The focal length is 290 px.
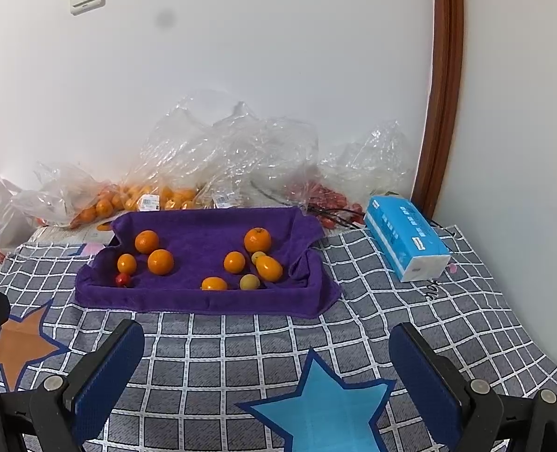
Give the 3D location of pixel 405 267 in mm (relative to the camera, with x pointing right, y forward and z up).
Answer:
(186, 390, -58)

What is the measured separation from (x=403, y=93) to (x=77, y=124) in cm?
76.5

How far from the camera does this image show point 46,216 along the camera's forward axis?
407 millimetres

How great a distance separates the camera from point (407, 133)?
63.0cm

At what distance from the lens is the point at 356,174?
22.96 inches

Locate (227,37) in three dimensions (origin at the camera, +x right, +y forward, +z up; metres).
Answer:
(-0.099, 0.486, 0.383)

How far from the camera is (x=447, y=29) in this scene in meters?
0.451

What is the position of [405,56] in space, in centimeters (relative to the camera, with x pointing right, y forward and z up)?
(29.1, 52.8, 38.8)

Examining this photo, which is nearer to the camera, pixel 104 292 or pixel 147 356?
pixel 147 356

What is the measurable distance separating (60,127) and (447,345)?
87.0 centimetres

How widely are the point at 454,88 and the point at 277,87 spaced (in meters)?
0.405

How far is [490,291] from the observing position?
39.6cm

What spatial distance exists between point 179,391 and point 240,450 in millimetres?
95

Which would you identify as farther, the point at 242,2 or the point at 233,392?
the point at 242,2

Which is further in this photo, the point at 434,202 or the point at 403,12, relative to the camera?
the point at 434,202

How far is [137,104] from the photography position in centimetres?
53.2

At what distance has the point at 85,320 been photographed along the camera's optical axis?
0.327 m

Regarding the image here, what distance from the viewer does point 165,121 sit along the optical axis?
49.0 cm

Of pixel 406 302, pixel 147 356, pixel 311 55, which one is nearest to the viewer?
pixel 147 356

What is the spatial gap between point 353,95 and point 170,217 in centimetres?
46.1

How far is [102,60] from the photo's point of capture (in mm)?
463

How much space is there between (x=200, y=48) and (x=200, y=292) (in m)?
0.474

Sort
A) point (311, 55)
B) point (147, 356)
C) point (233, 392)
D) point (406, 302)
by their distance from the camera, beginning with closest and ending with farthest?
1. point (233, 392)
2. point (147, 356)
3. point (406, 302)
4. point (311, 55)
